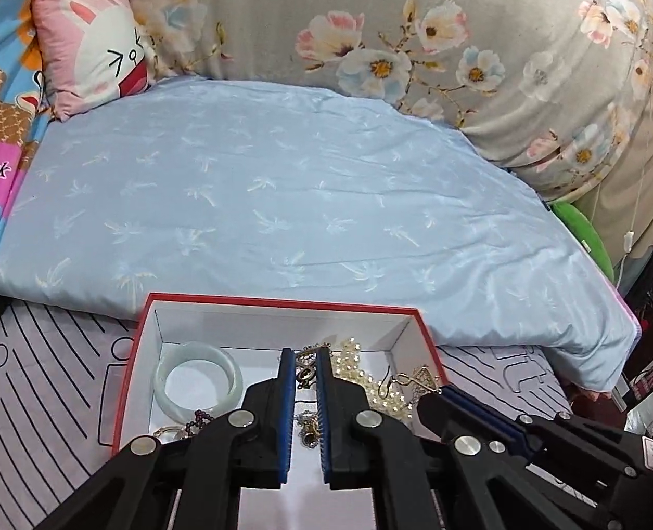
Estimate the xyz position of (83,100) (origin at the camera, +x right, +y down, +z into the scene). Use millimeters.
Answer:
(-526, -373, 483)

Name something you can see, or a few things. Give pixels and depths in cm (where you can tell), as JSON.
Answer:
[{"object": "red box", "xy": [133, 378], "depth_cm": 17.0}, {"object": "pale jade bangle", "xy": [198, 382]}, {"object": "floral cushion", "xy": [409, 25], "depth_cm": 69.7}, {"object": "light blue quilt", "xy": [279, 207], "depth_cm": 39.4}, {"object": "filigree earring", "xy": [305, 373]}, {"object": "pink rabbit pillow", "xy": [97, 51], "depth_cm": 45.4}]

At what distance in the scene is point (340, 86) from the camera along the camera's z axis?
0.871 m

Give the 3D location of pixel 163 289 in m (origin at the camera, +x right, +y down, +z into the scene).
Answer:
(-0.142, 0.021, 0.253)

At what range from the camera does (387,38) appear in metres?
0.737

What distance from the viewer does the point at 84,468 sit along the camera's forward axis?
145mm

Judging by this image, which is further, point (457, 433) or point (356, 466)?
point (457, 433)

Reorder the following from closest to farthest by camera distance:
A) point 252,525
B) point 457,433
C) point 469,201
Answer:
point 457,433, point 252,525, point 469,201

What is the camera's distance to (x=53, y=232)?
0.253 m

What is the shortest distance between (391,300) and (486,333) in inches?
5.02

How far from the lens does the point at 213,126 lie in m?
0.552

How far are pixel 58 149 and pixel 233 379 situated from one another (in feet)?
1.624

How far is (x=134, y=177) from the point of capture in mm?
361

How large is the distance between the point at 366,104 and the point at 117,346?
0.891 metres

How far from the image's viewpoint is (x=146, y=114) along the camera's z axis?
1.764 ft

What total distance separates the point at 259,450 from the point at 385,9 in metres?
0.975

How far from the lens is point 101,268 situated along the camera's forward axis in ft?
0.801

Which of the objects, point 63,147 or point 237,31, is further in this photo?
point 237,31
